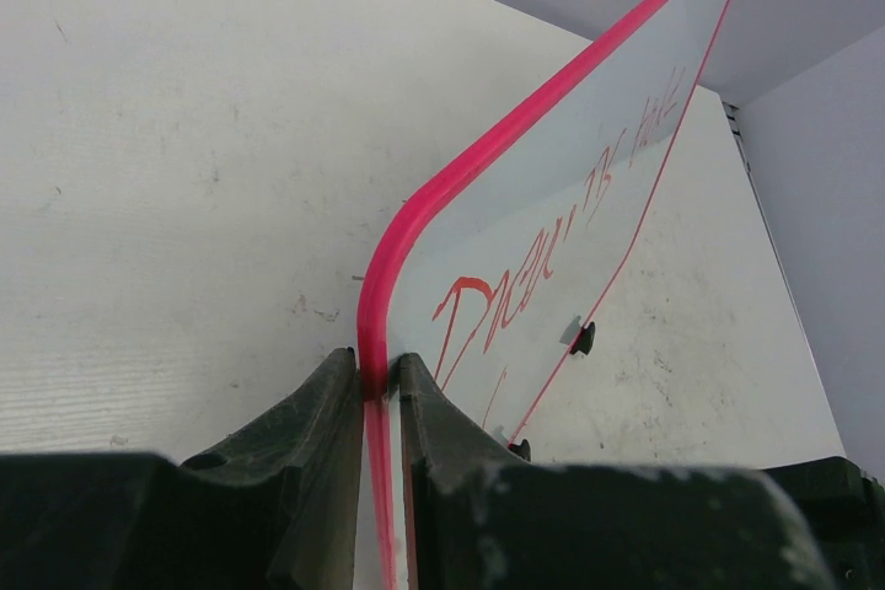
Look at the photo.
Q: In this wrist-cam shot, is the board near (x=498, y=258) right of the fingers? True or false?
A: True.
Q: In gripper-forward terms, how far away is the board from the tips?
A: About 2 inches.
